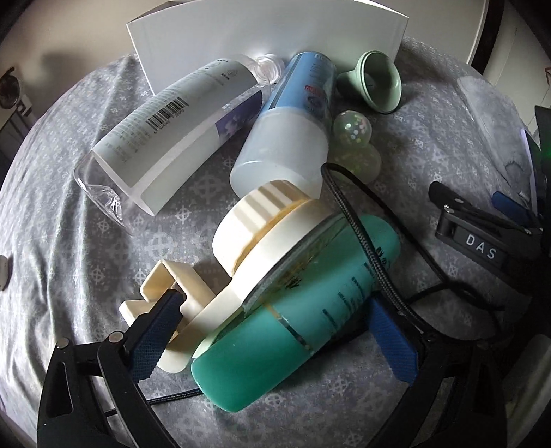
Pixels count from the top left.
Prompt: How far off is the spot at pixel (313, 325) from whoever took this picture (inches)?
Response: That's 3.0 in.

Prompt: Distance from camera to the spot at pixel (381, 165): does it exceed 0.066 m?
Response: Yes.

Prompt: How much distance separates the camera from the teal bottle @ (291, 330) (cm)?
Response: The depth is 7.5 cm.

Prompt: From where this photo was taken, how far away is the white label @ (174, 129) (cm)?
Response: About 10.5 cm from the camera.

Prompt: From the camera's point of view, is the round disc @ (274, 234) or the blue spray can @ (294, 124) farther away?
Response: The blue spray can, by depth.

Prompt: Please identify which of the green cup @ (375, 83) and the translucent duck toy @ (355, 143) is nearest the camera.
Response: Going with the translucent duck toy.

